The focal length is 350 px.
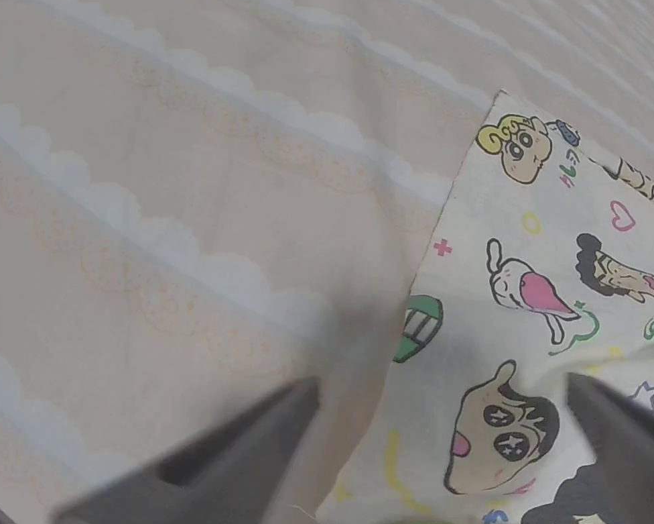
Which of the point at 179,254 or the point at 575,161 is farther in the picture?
the point at 575,161

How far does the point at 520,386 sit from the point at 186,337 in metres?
0.121

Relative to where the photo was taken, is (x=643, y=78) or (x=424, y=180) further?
(x=643, y=78)

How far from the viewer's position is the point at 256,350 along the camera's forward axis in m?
0.122

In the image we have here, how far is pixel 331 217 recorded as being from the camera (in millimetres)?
141

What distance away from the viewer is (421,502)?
10.3cm

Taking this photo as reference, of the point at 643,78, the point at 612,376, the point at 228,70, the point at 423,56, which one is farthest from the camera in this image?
the point at 643,78

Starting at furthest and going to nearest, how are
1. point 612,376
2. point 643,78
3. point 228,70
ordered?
point 643,78
point 228,70
point 612,376

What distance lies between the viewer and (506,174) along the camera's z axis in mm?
153

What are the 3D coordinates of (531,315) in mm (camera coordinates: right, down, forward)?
(82, 24, 127)

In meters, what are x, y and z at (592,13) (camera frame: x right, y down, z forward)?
(0.305, -0.304, 0.269)

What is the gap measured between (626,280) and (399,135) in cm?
14.6

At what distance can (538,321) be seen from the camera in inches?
4.95

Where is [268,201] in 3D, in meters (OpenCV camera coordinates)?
(-0.024, -0.023, 0.140)

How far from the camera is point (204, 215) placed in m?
0.136

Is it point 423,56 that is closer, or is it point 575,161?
point 575,161

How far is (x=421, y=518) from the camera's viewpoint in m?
0.101

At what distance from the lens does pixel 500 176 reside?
153 mm

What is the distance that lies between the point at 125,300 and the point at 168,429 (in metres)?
0.045

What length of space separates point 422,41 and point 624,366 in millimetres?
219

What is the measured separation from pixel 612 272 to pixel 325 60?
19.4 cm

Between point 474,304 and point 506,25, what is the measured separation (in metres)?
0.238

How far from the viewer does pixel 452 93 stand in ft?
0.570
